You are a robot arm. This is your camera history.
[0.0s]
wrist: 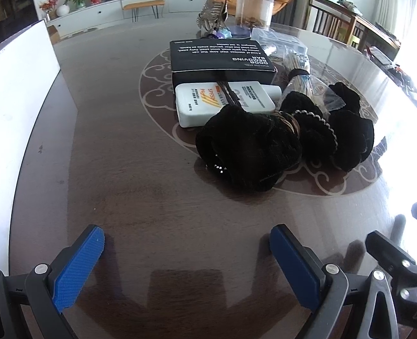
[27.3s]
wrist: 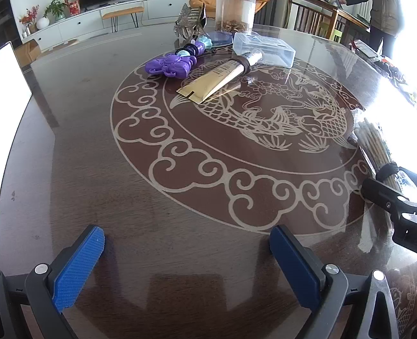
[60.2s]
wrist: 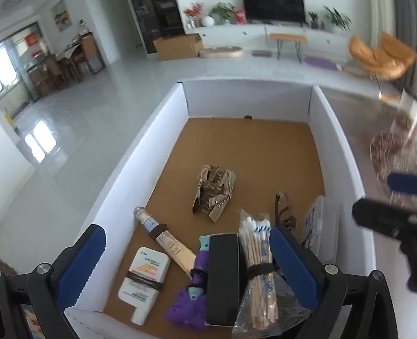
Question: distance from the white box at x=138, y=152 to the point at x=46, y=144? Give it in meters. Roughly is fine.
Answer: Roughly 2.33 m.

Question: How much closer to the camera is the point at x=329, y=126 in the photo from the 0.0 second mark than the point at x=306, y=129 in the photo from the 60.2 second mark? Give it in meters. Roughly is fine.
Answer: 0.27 m.

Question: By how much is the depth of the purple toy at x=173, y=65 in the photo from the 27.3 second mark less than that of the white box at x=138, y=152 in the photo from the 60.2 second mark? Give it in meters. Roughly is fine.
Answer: 0.10 m.

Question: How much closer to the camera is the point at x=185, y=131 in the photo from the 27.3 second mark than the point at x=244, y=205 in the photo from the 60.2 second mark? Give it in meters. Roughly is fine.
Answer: 0.14 m.

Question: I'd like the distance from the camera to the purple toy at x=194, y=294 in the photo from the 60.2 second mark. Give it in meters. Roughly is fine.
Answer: Roughly 0.19 m.

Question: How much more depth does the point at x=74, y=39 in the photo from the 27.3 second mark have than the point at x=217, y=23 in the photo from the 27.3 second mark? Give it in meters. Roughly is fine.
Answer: Roughly 1.34 m.

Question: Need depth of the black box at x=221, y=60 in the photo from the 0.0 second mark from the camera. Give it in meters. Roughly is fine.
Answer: Roughly 0.17 m.

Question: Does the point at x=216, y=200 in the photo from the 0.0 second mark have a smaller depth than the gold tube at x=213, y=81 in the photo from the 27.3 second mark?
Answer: Yes.

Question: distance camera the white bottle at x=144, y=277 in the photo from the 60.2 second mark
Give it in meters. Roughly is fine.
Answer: Roughly 0.23 m.

